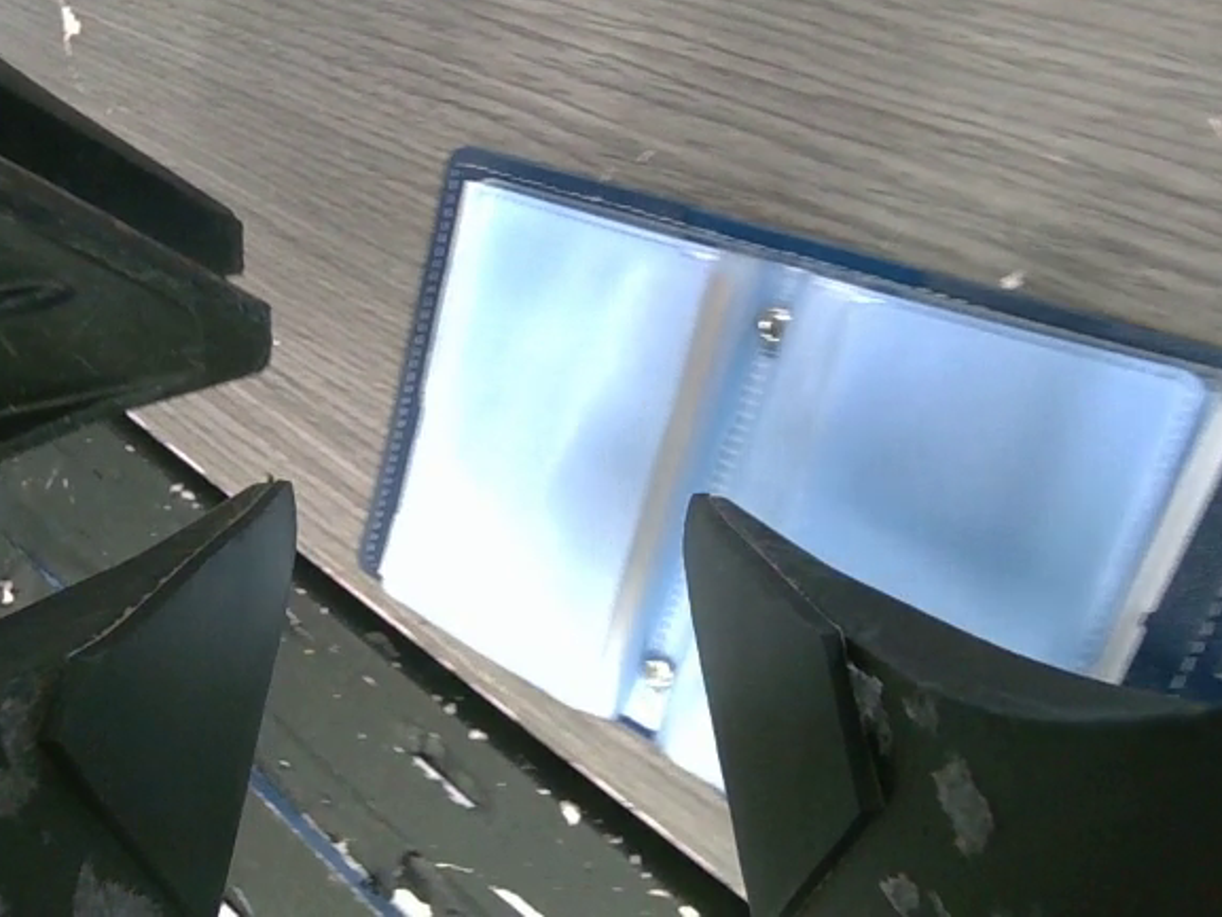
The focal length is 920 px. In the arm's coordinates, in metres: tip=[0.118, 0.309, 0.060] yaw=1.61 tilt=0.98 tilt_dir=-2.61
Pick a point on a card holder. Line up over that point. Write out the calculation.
Card holder: at (1032, 460)
Going straight down, the gripper lands at: (596, 488)
Gap right in the image ≈ 0.075 m
Gap up in the image ≈ 0.011 m
Image right, in the arm's axes = (cos(yaw), sin(yaw)) = (cos(1.61), sin(1.61)) = (-0.039, 0.999)
Image up, in the arm's axes = (-sin(yaw), cos(yaw)) = (-0.999, -0.039)
Move = gap right × image right + gap up × image up = 0.075 × (-0.039, 0.999) + 0.011 × (-0.999, -0.039) = (-0.014, 0.074) m
Target = tip + move = (0.118, 0.309) + (-0.014, 0.074) = (0.104, 0.383) m
Length of the move = √((-0.014)² + 0.074²) = 0.075 m
Lined up before the move (within 0.02 m)? 0.075 ≥ 0.02, so no
